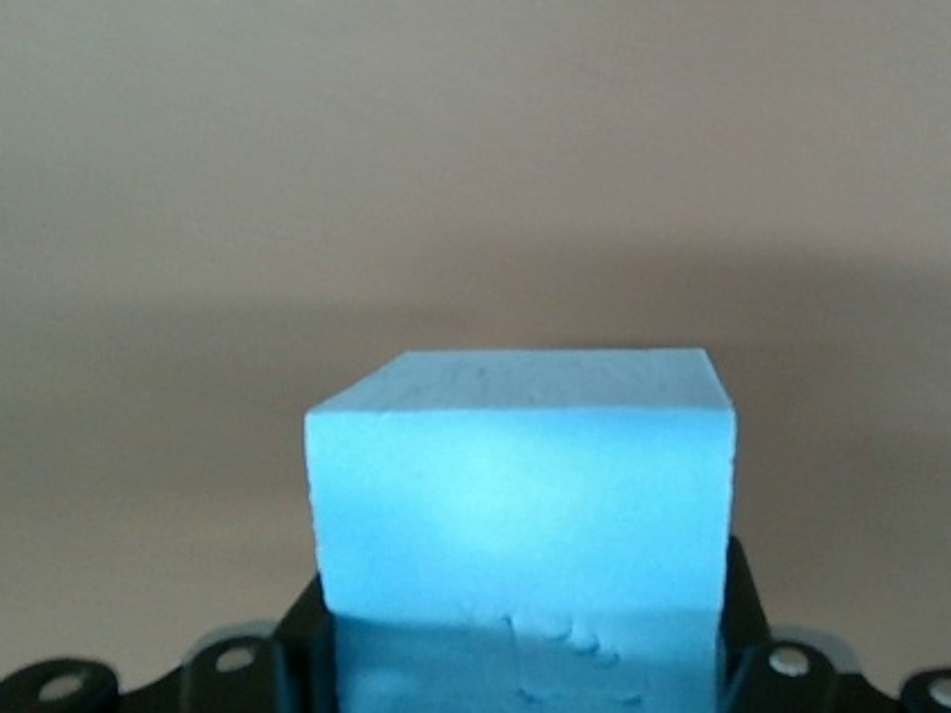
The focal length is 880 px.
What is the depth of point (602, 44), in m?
0.25
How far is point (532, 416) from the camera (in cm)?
11.8
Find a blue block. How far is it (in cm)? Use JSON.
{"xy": [520, 509], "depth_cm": 12.1}
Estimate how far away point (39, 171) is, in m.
0.25
